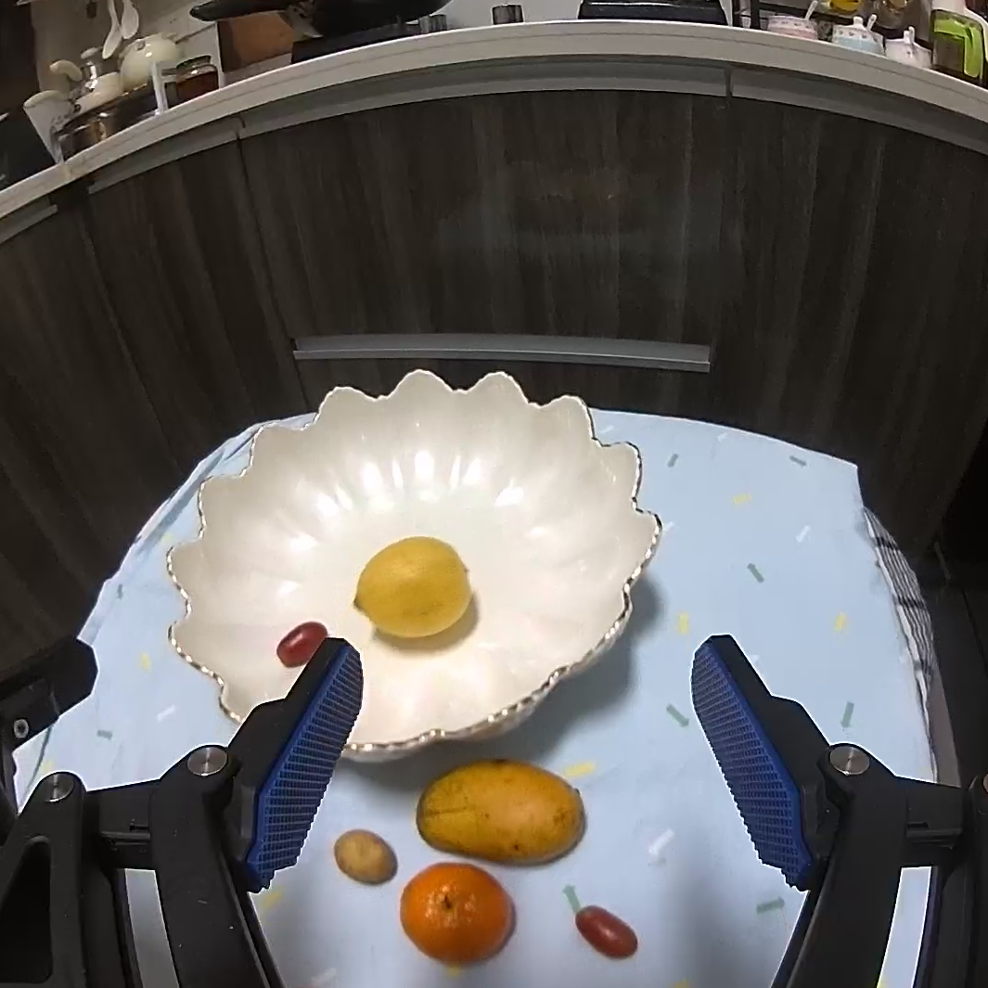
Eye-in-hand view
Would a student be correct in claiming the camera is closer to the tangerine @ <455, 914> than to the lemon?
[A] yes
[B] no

[A]

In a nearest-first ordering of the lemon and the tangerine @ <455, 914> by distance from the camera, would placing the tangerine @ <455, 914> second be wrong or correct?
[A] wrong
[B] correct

[A]

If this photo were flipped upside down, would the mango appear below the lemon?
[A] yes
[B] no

[B]

